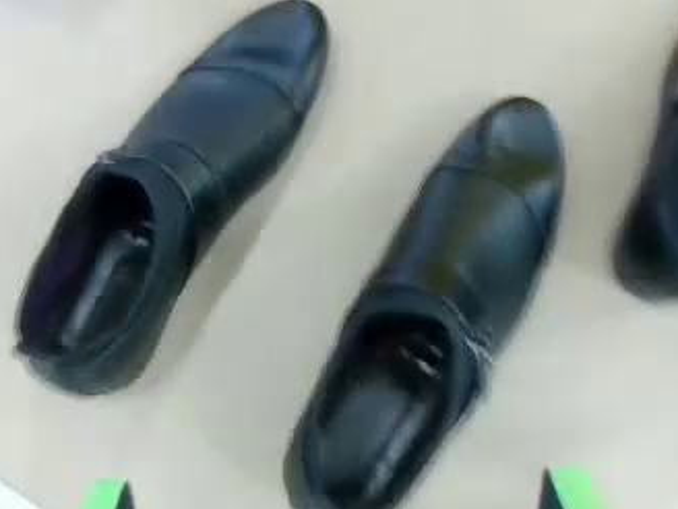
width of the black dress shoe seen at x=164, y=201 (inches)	2.8
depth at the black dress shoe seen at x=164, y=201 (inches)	14.1
